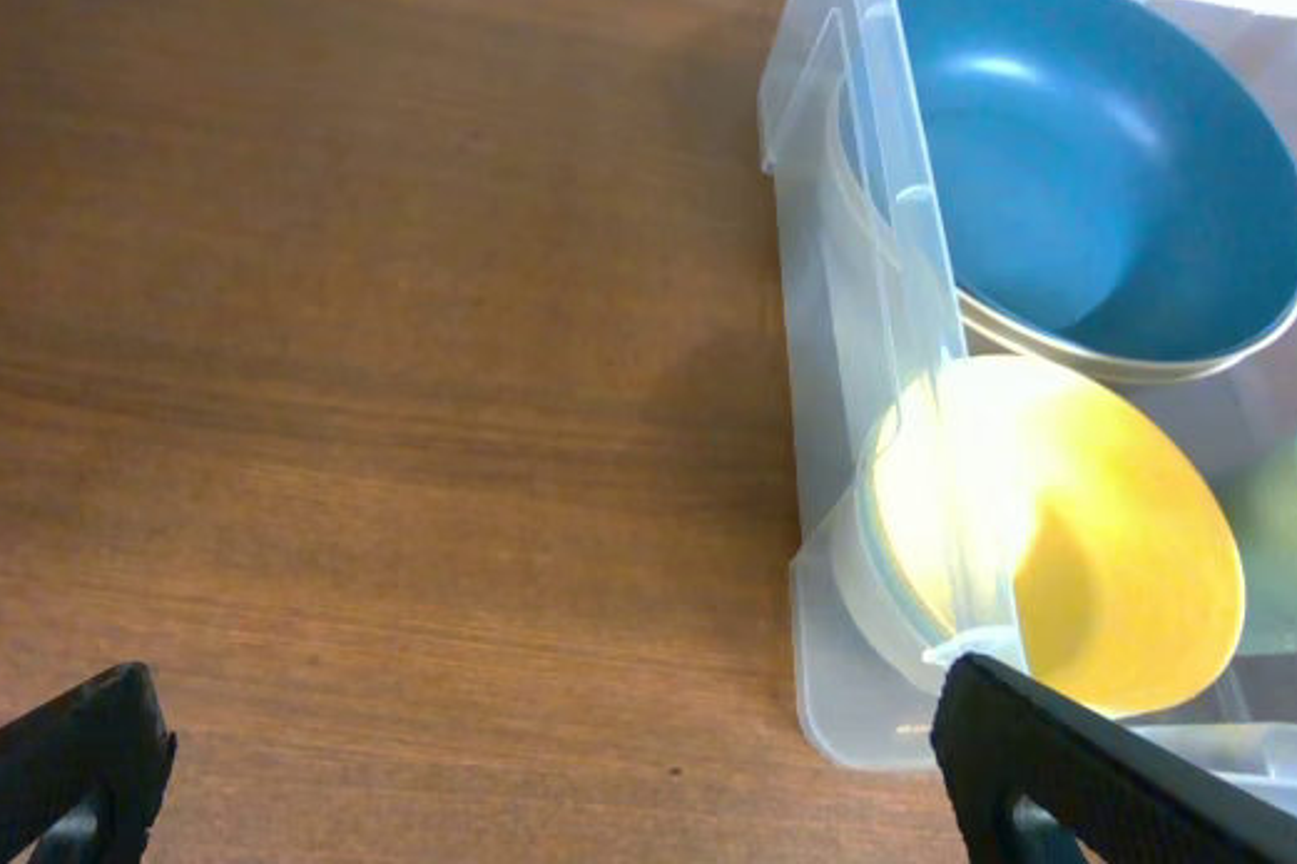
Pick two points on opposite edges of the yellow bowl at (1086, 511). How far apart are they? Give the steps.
Physical size ≈ 12.7 cm
Edge pixels: (876, 451), (1243, 608)
Size in the image = sqrt((1243 - 876)^2 + (608 - 451)^2) = 399 px
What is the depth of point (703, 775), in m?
0.273
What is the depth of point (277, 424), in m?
0.311
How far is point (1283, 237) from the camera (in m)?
0.334
